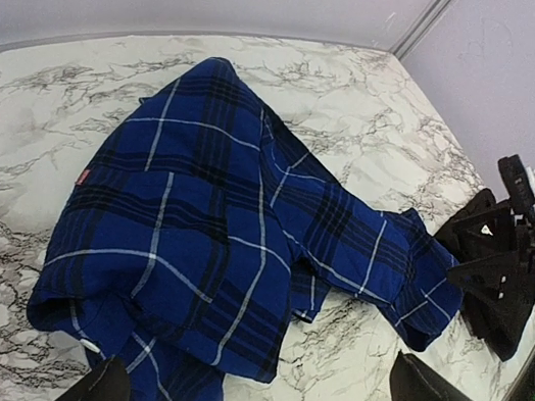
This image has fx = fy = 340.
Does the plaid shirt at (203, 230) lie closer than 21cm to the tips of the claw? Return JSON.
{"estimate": true}

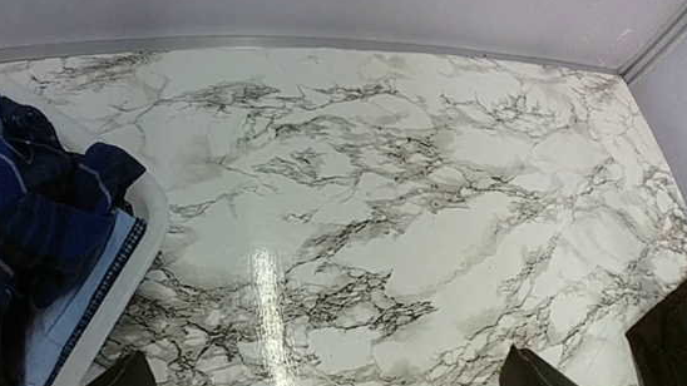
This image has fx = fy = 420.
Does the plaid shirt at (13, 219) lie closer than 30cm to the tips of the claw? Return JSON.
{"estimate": true}

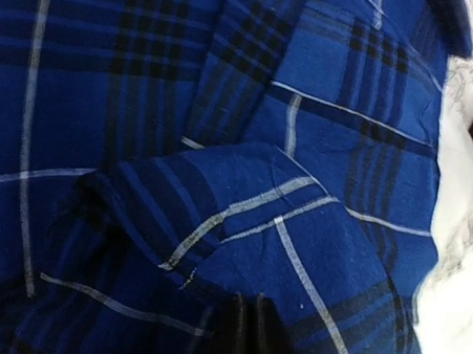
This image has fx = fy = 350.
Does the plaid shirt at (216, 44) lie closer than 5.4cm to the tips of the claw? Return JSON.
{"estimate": false}

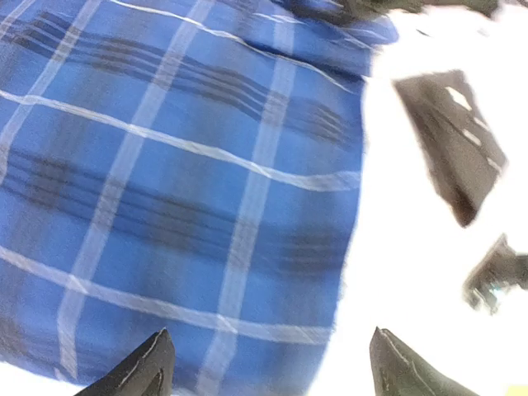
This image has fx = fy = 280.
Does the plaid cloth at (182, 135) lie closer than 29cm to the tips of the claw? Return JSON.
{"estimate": true}

